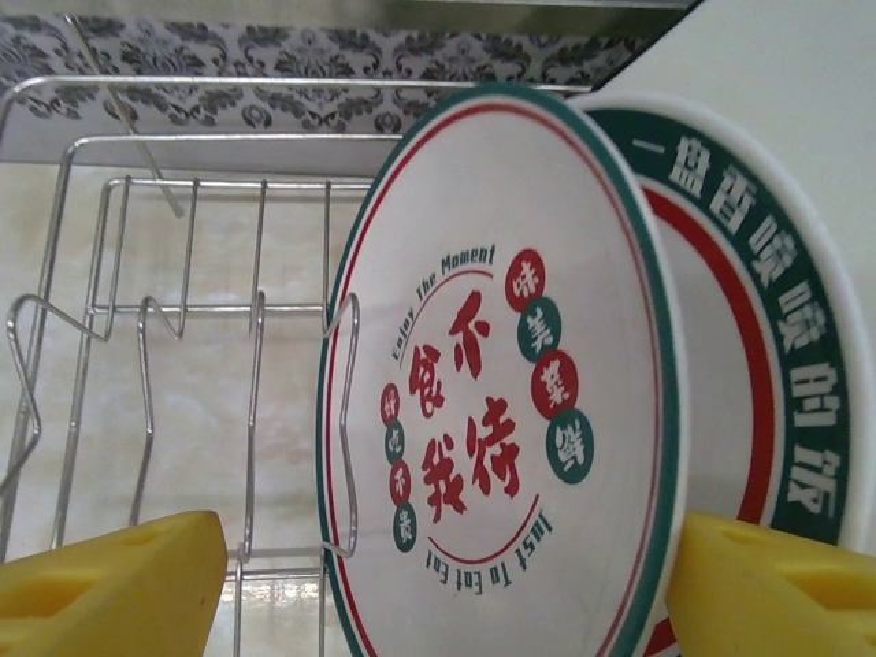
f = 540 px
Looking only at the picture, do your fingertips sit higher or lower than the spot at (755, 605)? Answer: higher
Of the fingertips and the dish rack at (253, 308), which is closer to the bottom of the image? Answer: the fingertips
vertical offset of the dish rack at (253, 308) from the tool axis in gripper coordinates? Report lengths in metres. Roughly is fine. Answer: down: 0.03
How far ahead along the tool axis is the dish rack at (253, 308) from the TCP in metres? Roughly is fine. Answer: 0.17
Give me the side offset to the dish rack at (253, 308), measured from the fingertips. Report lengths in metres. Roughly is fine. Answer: left: 0.09
